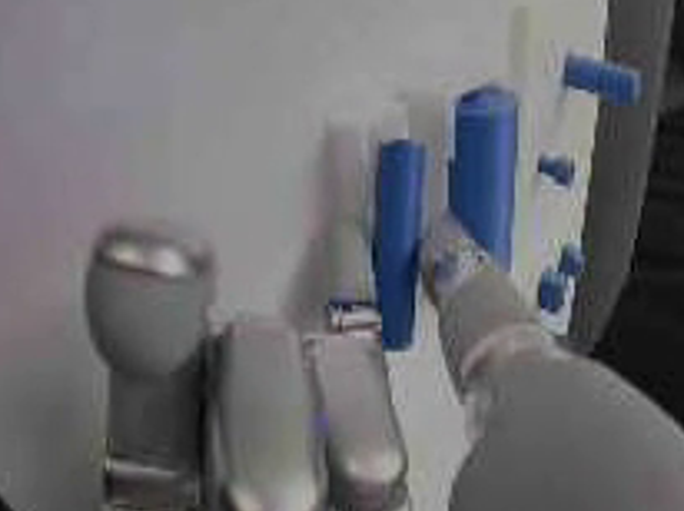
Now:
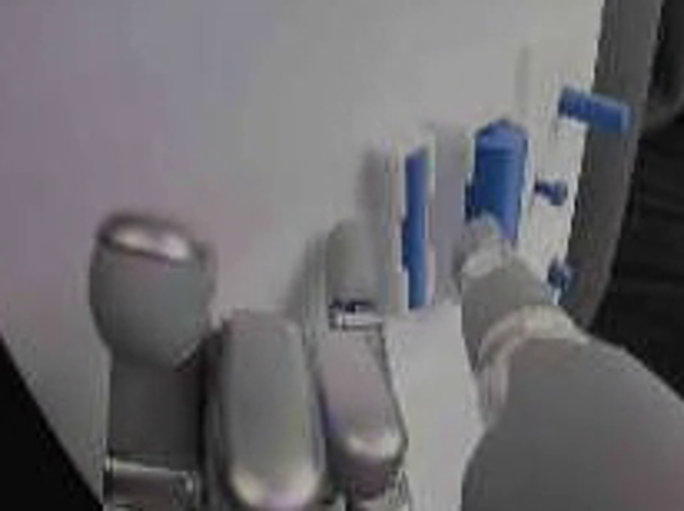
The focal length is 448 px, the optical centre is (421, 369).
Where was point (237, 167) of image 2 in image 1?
[162, 151]
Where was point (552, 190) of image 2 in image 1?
[556, 168]
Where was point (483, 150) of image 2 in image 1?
[466, 121]
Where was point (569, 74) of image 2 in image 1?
[573, 41]
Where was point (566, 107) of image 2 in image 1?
[571, 77]
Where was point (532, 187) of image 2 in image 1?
[535, 165]
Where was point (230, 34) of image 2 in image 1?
[144, 3]
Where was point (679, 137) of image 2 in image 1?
out of view
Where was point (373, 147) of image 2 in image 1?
[334, 121]
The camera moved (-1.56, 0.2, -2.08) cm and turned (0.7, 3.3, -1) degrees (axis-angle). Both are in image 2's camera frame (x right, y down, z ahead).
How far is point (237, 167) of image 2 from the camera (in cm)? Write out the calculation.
Match in image 1: (162, 151)
Lens distortion: too large to triangulate
Depth by eye ≈ 10.5 cm
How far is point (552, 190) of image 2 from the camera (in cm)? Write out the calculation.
Match in image 1: (556, 168)
Lens distortion: too large to triangulate
Depth by eye ≈ 25.5 cm
